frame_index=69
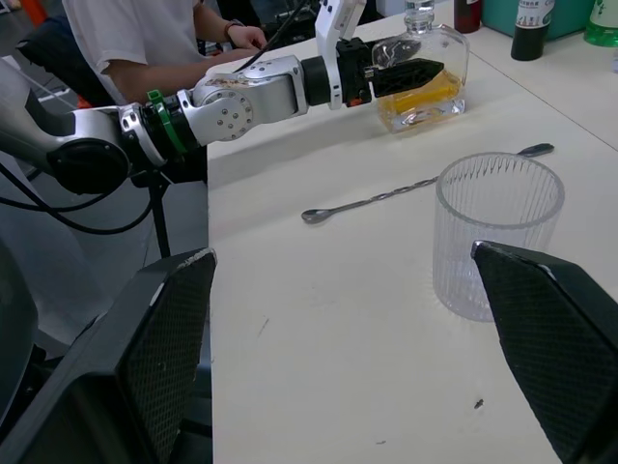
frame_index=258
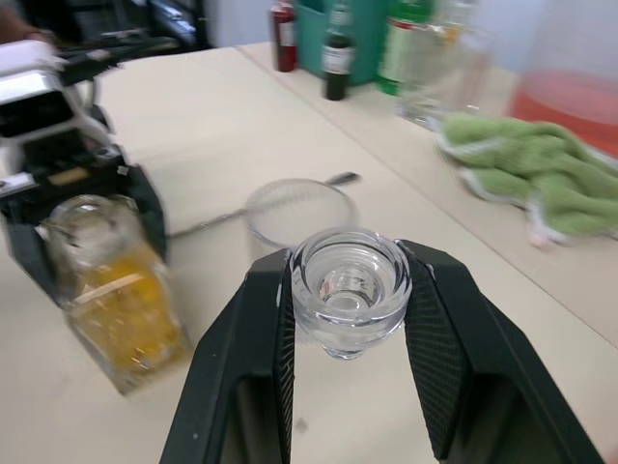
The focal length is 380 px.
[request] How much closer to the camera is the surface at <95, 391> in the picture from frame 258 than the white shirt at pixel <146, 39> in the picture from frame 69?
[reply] 0.596 m
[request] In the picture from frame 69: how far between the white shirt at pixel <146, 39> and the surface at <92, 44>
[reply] Approx. 0.114 m
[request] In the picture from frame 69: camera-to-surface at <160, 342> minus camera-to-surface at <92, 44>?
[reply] Approx. -0.696 m
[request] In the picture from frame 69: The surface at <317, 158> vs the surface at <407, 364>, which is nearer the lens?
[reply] The surface at <407, 364>
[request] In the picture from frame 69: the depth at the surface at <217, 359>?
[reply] Approx. 0.275 m
